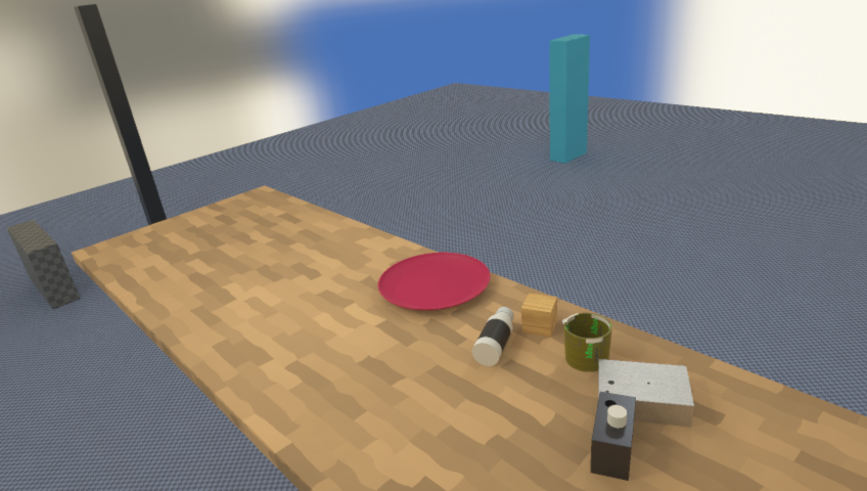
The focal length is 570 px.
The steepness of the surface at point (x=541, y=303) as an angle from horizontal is 0 deg.
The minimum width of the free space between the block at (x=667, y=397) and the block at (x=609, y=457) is 0.01 m.
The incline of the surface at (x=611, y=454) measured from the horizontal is 90 deg.
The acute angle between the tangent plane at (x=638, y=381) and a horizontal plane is 0 deg.
